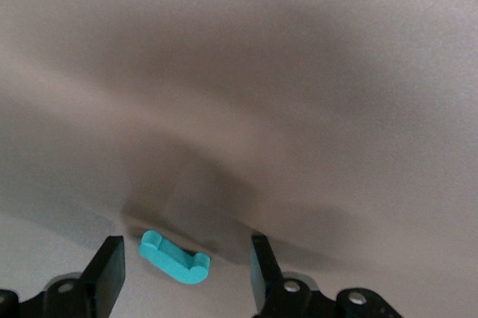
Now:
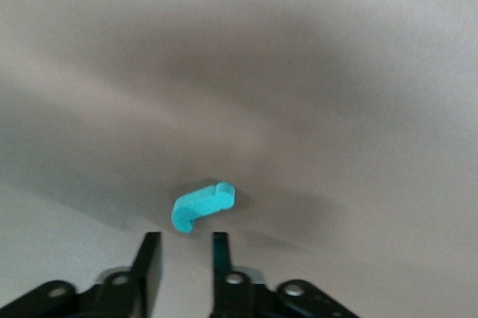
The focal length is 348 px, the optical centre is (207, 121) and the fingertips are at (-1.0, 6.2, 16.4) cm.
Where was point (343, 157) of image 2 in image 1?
[342, 160]
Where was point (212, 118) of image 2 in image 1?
[197, 119]
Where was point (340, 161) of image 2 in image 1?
[339, 164]
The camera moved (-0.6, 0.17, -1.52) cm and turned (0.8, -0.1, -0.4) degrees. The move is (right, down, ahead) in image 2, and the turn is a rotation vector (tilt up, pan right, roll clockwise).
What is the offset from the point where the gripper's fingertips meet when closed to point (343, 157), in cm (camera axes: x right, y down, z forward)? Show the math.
Match in image 1: (342, 160)
Lens distortion: small
Without the rotation = (342, 160) rotated by (-0.8, 0.1, 0.4) degrees = (343, 166)
Disparity in y = 166 − 157 = 9 px, too small to triangulate
Estimated depth ≈ 14.6 cm
Right of the camera = (x − centre x) × depth / focal length = (343 − 207) × 14.6 / 348 = 5.7 cm
Down from the camera = (y − centre y) × depth / focal length = (157 − 121) × 14.6 / 348 = 1.5 cm
From the fingertips = (right, down, depth) − fingertips = (5.7, 1.5, 14.6) − (-1.0, 6.2, 16.4) = (6.7, -4.7, -1.8) cm
Is that point where the fingertips would close? no
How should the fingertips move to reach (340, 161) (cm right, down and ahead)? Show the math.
Match in image 1: (339, 164)
Lens distortion: small
Without the rotation = (339, 164) rotated by (-0.8, 0.1, 0.4) degrees = (340, 170)
Disparity in y = 170 − 161 = 9 px, too small to triangulate
Estimated depth ≈ 14.7 cm
Right of the camera = (x − centre x) × depth / focal length = (340 − 207) × 14.7 / 348 = 5.6 cm
Down from the camera = (y − centre y) × depth / focal length = (161 − 121) × 14.7 / 348 = 1.7 cm
From the fingertips = (right, down, depth) − fingertips = (5.6, 1.7, 14.7) − (-1.0, 6.2, 16.4) = (6.6, -4.5, -1.7) cm
Is that point where the fingertips would close? no
